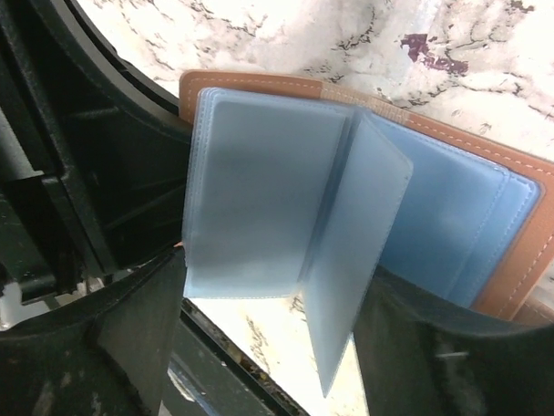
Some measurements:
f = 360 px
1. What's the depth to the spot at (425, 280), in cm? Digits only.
13.4
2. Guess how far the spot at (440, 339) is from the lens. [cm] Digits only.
5.6
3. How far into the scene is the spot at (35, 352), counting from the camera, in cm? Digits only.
5.4
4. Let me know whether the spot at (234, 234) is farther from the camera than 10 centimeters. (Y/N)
Y
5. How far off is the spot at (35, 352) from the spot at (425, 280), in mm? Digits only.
123
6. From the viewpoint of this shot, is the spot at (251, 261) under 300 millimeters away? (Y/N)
Y
